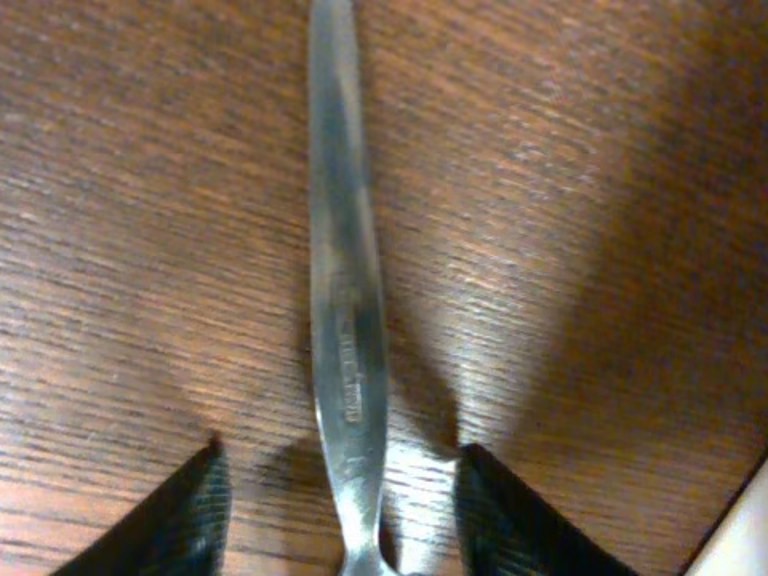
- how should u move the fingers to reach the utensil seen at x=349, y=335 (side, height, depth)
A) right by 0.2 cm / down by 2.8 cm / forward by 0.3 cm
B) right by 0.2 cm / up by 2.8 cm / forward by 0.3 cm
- B) right by 0.2 cm / up by 2.8 cm / forward by 0.3 cm
